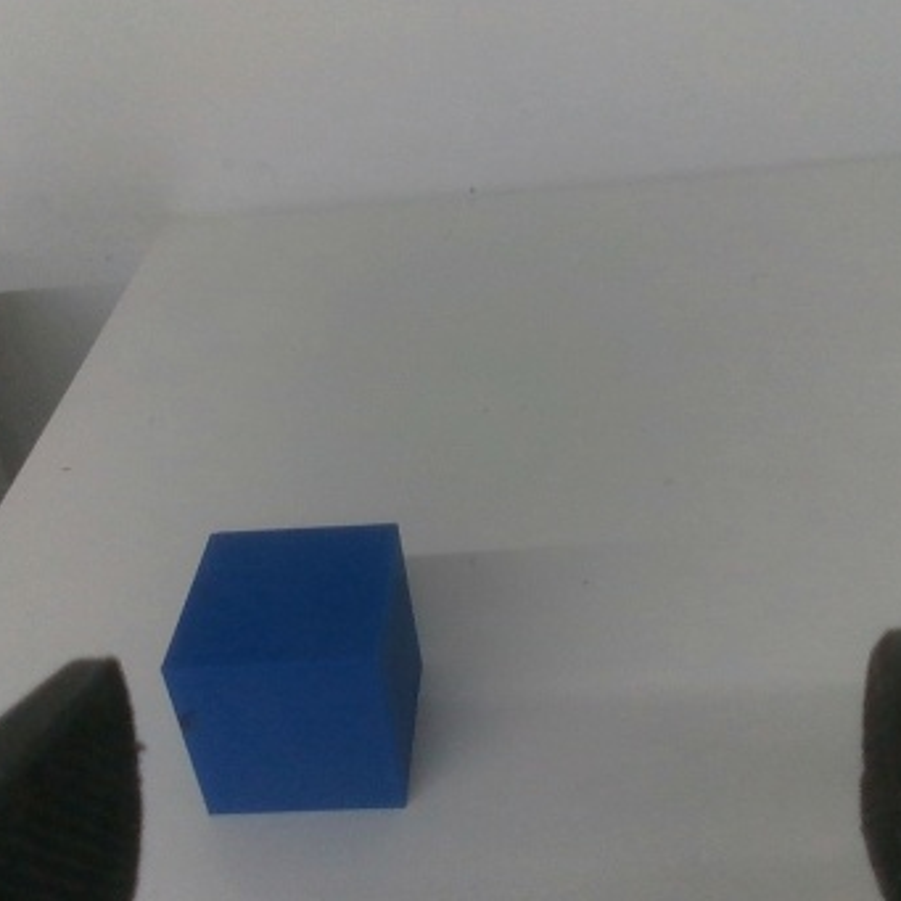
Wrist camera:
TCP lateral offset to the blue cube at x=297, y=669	left 0.041 m
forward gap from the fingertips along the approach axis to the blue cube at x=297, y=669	0.117 m
